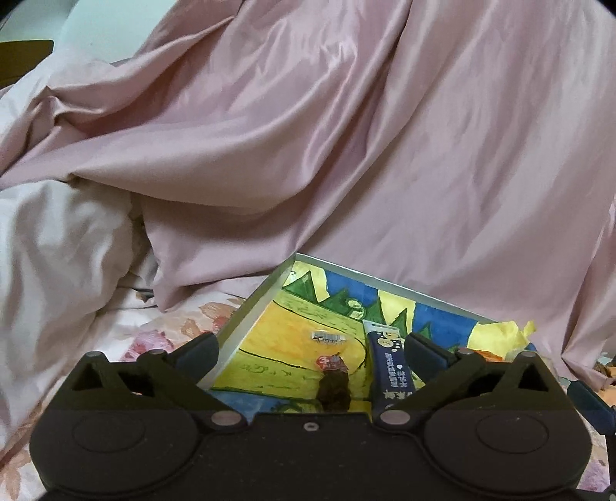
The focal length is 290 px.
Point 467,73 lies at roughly 334 mm from the camera.
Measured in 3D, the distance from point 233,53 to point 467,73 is 356 mm.
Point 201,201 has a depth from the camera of 265 mm.
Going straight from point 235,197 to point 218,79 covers 181 mm.
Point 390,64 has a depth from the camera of 270 mm.
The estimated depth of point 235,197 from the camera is 276 mm.
